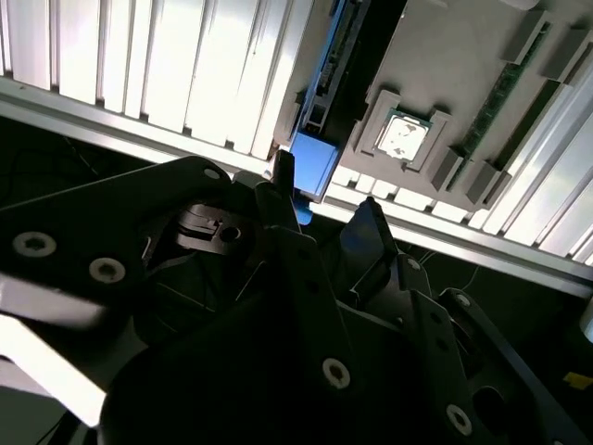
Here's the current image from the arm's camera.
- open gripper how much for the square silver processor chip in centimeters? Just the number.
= 3.4
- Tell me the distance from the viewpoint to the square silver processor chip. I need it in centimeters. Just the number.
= 30.4
